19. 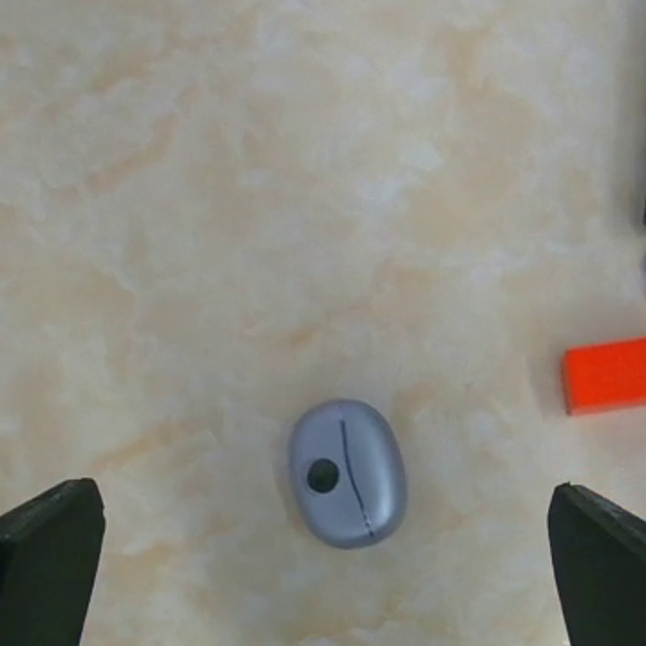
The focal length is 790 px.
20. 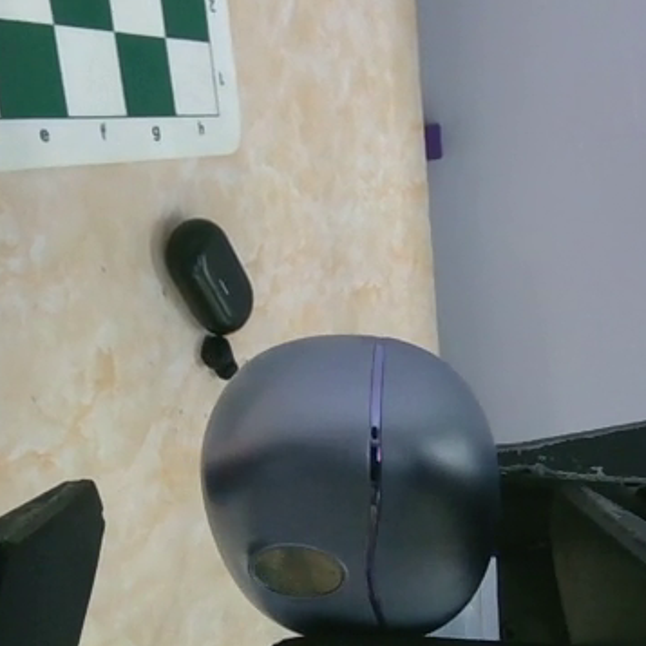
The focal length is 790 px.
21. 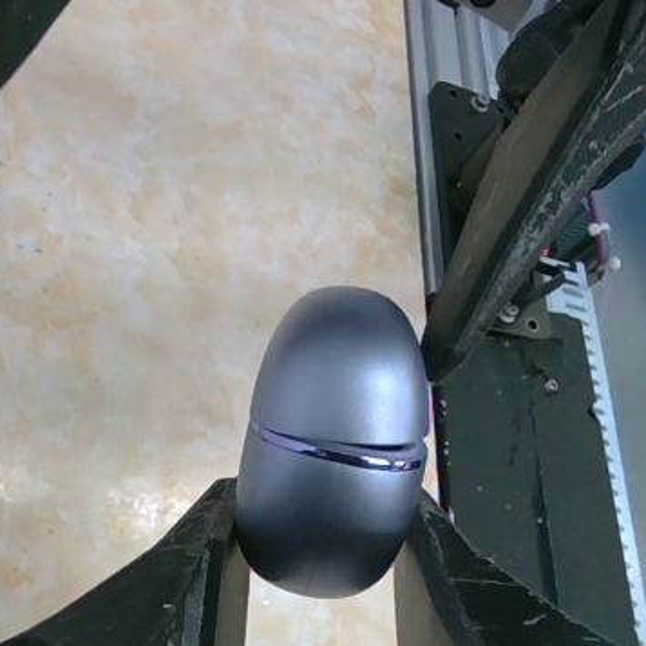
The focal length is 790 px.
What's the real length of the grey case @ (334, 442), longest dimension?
4.7 centimetres
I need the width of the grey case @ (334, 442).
2.6 centimetres
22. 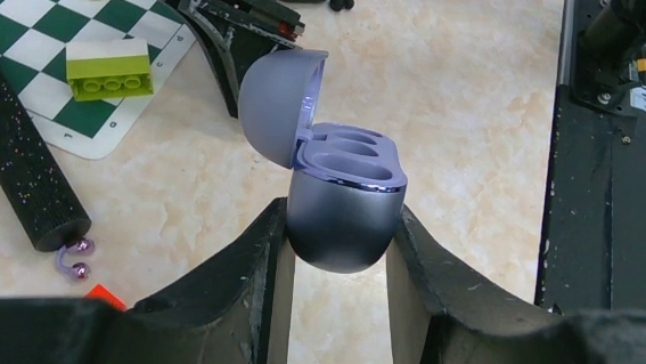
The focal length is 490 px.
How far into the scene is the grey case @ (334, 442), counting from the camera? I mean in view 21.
10.7 centimetres
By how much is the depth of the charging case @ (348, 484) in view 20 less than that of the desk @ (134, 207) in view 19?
28.6 centimetres
